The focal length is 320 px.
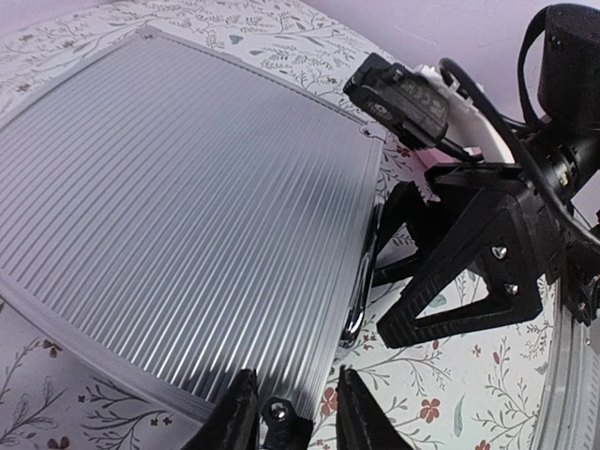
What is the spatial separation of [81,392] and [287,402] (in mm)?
109

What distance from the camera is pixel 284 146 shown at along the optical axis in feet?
0.570

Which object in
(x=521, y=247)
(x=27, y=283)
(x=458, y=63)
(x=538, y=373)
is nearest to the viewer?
(x=27, y=283)

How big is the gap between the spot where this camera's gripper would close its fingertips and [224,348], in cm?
2.8

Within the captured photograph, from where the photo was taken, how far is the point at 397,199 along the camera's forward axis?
0.194m

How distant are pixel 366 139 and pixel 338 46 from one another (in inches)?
12.82

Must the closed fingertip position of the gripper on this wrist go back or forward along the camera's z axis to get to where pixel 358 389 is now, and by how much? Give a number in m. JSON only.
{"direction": "back", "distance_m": 0.017}

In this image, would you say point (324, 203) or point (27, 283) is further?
point (324, 203)

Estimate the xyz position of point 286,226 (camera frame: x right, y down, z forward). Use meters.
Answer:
(-0.005, 0.003, 0.143)

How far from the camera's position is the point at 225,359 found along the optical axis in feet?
0.327

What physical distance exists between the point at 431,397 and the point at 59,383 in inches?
8.68

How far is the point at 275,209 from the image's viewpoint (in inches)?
5.75

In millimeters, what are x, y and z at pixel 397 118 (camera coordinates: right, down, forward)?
(49, -50, 146)

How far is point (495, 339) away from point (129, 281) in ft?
0.882

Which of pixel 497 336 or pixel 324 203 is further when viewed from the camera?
pixel 497 336

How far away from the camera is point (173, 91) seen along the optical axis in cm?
16.9

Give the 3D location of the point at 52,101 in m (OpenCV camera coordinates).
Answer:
(-0.136, -0.066, 0.133)

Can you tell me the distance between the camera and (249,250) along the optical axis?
0.129m

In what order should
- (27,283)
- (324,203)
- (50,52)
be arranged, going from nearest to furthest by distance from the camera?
(27,283) < (324,203) < (50,52)

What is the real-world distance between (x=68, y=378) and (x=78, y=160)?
10.8cm

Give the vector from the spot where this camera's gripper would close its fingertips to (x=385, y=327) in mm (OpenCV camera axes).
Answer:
(39, -5, 38)

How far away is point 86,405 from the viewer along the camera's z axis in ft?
0.379

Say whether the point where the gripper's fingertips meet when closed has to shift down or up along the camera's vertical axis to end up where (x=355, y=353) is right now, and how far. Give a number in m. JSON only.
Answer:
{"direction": "down", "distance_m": 0.029}

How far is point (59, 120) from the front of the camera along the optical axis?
0.129 meters

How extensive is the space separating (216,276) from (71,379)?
0.102 m

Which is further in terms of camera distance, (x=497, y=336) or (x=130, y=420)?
(x=497, y=336)

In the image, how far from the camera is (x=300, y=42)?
1.327 feet
